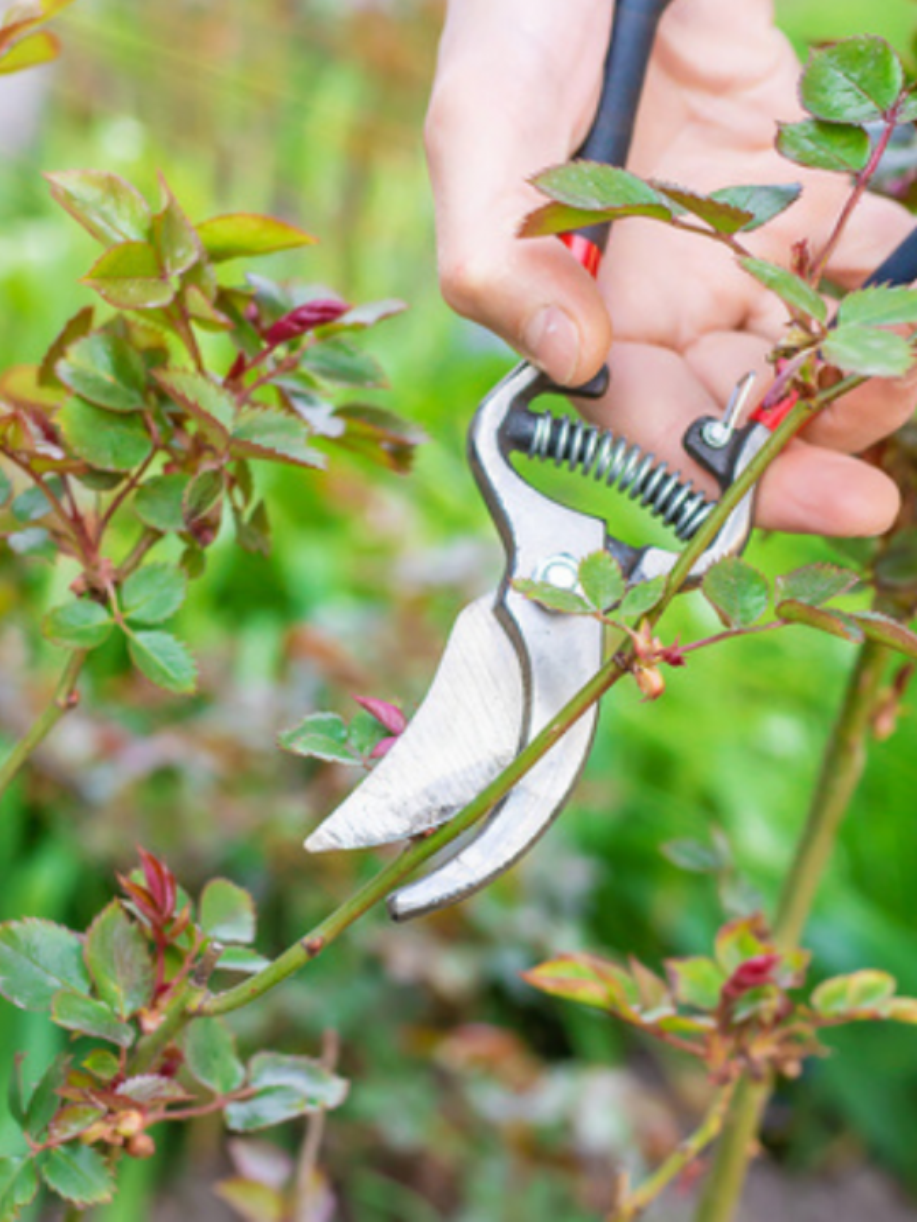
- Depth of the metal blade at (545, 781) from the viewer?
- It's 36.9cm away.
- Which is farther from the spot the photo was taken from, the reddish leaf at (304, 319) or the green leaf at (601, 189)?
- The reddish leaf sits farther back.
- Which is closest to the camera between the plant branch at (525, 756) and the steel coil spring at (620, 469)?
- The plant branch is nearer.
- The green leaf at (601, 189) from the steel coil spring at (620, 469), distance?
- 7.4cm
